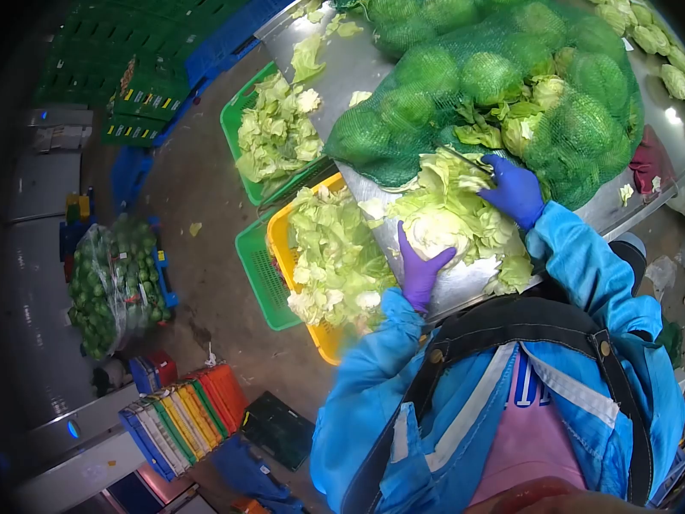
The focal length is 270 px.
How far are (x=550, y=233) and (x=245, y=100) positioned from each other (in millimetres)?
1151

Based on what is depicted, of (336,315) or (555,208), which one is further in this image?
(336,315)

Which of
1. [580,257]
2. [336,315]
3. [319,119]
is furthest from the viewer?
[336,315]

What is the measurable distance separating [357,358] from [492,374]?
23.8 cm

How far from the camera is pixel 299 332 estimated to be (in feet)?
5.144

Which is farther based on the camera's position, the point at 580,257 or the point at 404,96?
the point at 404,96

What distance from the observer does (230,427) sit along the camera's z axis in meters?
1.615

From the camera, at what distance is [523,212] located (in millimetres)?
300

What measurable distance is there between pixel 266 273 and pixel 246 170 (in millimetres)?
629

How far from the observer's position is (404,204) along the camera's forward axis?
20.84 inches

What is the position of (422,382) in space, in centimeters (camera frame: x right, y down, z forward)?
(7.6, 11.8, 22.2)

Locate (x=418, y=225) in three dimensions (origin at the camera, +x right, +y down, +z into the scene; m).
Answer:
(0.129, -0.055, 0.436)

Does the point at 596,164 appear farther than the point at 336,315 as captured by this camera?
No

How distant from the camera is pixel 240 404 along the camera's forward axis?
1.762 m

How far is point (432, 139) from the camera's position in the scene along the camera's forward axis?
452 millimetres

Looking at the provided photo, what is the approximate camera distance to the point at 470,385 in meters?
0.185

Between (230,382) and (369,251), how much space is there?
178.5cm

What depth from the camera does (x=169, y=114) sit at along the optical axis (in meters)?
1.512

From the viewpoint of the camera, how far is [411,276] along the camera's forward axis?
1.394 ft

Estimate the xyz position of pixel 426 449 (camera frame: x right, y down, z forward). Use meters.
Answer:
(0.059, 0.136, 0.144)

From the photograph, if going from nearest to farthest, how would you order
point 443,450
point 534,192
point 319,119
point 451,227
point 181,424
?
point 443,450 → point 534,192 → point 451,227 → point 319,119 → point 181,424

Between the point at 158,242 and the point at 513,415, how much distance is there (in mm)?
2586

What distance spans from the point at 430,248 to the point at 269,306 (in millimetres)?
1095
